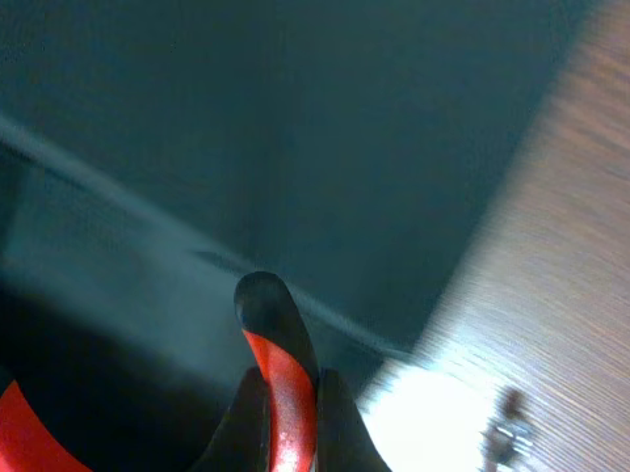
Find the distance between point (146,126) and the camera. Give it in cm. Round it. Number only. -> 13
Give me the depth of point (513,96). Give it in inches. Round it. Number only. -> 6
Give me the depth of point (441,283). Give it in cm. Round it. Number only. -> 14
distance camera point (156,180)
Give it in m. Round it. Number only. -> 0.13
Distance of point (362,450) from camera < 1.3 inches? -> No.
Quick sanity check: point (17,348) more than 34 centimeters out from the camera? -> No.
